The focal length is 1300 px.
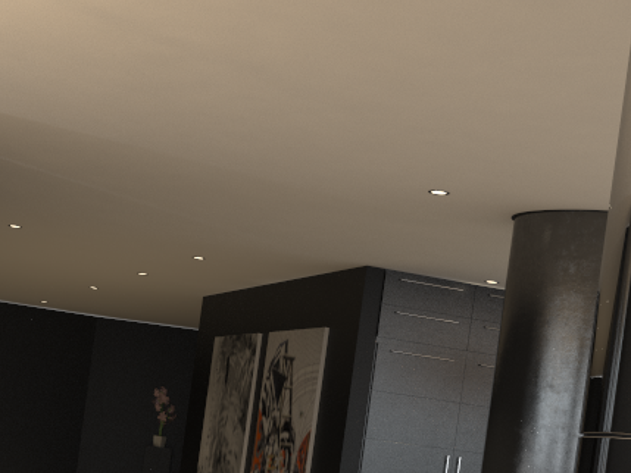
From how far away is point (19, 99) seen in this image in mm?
5621

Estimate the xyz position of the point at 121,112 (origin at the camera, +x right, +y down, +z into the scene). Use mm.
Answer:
(-836, -533, 5660)

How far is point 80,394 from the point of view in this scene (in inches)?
655

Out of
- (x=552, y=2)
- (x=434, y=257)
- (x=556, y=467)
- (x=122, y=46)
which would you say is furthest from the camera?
(x=434, y=257)

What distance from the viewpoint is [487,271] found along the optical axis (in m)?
8.94

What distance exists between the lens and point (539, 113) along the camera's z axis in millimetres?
4999

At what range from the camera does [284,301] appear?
35.0 ft

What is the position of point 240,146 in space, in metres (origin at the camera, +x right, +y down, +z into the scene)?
(-0.35, -0.41, 6.05)

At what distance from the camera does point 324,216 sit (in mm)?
7608

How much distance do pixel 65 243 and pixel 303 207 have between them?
3254mm

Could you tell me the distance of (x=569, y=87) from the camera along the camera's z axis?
15.2 feet

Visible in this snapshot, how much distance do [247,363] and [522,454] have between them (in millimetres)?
4874

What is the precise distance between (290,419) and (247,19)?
609 centimetres

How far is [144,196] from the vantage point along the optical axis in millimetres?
7612

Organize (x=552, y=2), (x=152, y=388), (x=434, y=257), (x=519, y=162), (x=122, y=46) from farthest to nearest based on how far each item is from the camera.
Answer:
(x=152, y=388)
(x=434, y=257)
(x=519, y=162)
(x=122, y=46)
(x=552, y=2)

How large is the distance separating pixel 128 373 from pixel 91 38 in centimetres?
1247

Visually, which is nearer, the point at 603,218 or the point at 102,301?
the point at 603,218

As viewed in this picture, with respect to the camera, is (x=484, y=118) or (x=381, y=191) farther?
(x=381, y=191)

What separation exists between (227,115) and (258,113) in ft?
0.50

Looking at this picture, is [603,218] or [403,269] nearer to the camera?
[603,218]

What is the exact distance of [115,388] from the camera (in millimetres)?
16718

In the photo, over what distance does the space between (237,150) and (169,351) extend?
1100 centimetres

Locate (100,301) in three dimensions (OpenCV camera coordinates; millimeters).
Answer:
(-2438, 726, 14712)
